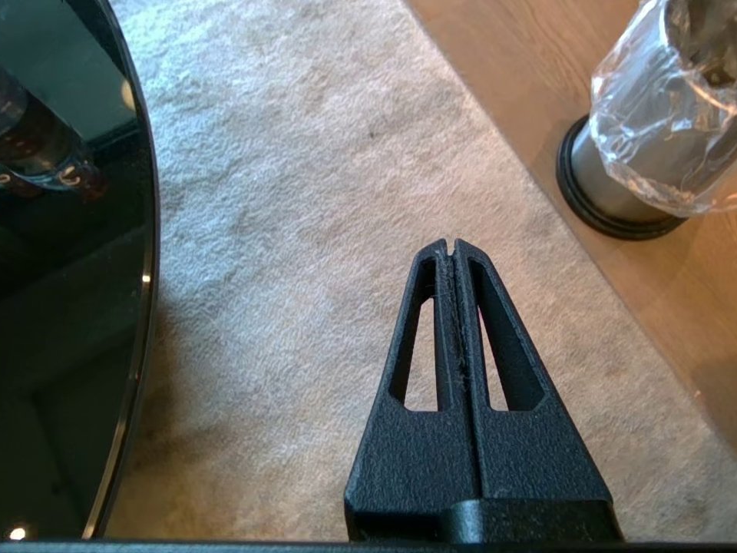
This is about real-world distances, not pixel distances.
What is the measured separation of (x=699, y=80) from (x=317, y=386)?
571 mm

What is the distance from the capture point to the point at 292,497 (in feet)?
2.160

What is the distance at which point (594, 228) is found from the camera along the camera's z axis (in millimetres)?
745

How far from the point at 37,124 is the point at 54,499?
22.8cm

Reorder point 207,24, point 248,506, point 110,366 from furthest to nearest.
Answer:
point 207,24
point 248,506
point 110,366

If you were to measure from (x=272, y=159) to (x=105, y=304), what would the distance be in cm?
54.0

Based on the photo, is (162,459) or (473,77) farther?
(473,77)

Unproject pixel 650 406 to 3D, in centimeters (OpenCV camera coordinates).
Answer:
(39.5, 18.3, 66.6)

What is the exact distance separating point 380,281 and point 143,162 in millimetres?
451

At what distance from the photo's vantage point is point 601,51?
843 mm

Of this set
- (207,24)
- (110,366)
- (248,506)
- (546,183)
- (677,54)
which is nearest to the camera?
(110,366)

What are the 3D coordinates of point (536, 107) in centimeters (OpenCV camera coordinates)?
(27.9, -28.1, 81.5)

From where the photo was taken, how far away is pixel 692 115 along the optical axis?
1.527 ft

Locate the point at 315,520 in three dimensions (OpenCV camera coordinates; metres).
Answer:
(-0.069, 0.317, 0.649)

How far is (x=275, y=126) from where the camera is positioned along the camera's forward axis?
0.813 m

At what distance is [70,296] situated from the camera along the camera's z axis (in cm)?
29.7

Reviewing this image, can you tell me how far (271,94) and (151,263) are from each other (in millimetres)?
601

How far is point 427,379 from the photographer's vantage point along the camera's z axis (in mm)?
673

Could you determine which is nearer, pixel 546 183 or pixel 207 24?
pixel 546 183

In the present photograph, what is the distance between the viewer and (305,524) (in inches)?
25.52

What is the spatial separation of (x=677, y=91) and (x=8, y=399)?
590 mm

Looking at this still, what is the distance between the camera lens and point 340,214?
30.17 inches

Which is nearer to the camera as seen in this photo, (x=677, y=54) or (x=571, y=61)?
(x=677, y=54)
